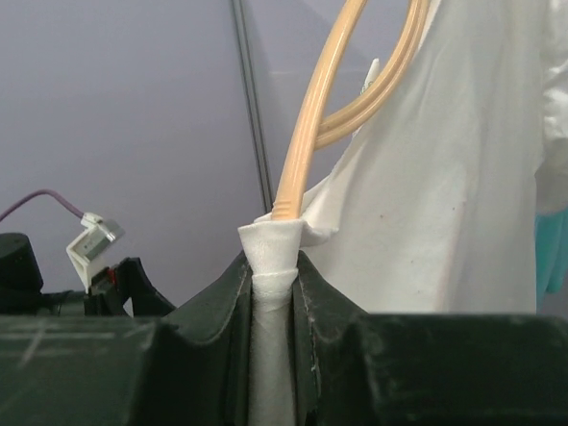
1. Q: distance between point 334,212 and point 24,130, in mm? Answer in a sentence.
Going straight from point 334,212 to point 24,130 covers 812 mm.
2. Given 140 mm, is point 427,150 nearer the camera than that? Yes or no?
no
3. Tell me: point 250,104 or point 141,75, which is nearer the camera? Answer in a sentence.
Comparing point 250,104 and point 141,75, the smaller distance from the camera belongs to point 141,75.
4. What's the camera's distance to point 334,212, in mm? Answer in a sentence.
The estimated depth of point 334,212 from the camera is 147 mm.
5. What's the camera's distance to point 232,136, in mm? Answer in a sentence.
The distance from the camera to point 232,136 is 1070 mm.
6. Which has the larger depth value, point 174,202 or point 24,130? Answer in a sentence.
Of the pair point 174,202 and point 24,130, the one farther out is point 174,202.
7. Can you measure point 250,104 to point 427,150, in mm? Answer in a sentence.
As the crow flies, point 250,104 to point 427,150 is 952 mm.
